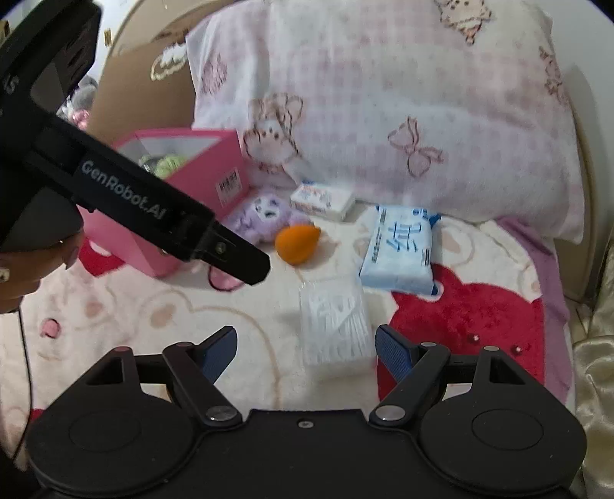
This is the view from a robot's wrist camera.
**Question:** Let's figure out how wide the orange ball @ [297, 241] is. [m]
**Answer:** ~0.045 m

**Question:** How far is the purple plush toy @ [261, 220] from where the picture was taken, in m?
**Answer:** ~0.333 m

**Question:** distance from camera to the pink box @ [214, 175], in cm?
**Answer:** ~35.1 cm

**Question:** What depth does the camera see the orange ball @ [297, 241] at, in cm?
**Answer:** ~30.8 cm

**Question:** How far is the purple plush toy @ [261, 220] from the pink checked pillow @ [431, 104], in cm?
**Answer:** ~26.4 cm

